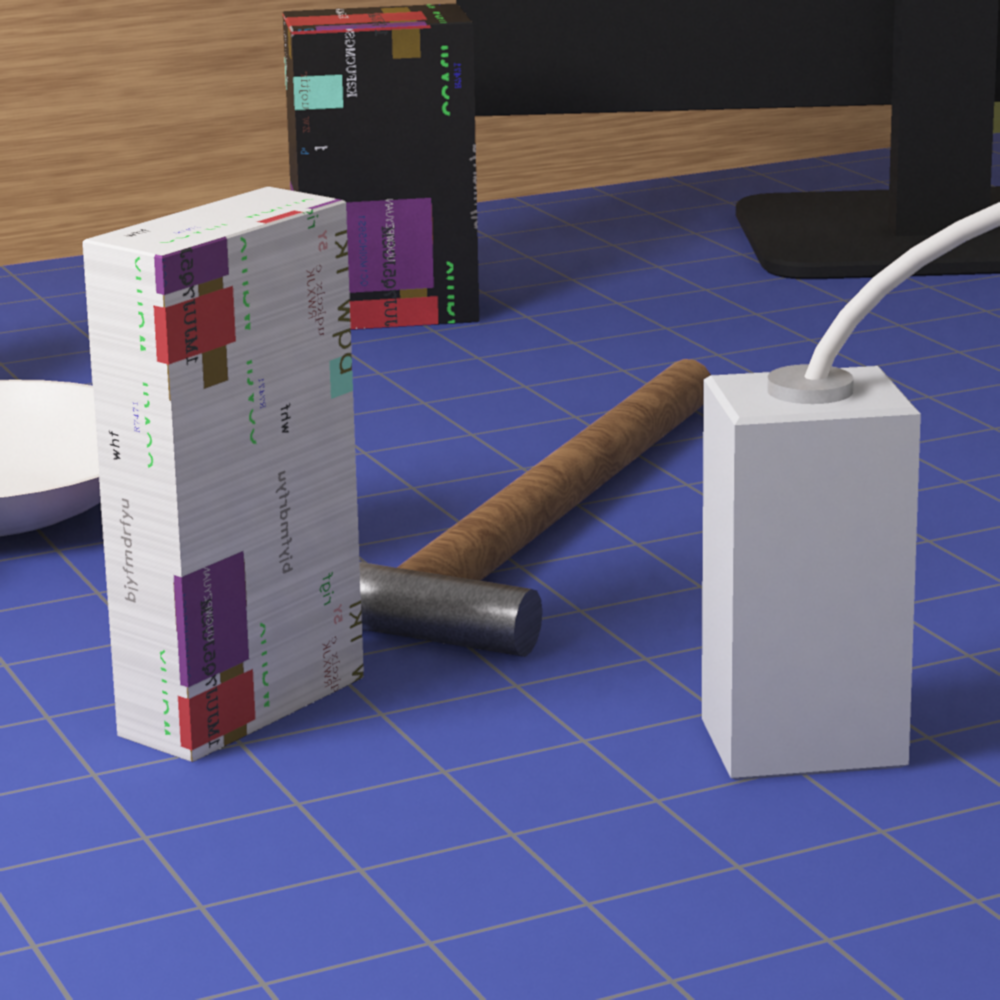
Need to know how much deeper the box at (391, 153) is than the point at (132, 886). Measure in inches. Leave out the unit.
22.4
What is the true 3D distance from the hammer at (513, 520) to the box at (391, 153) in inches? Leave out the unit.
14.6
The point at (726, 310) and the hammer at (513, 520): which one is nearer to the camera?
hammer at (513, 520)
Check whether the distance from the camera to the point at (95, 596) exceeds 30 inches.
Yes.
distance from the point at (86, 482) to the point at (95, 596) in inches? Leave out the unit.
2.3
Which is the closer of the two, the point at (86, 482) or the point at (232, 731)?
point at (232, 731)
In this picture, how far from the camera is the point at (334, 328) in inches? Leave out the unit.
40.7
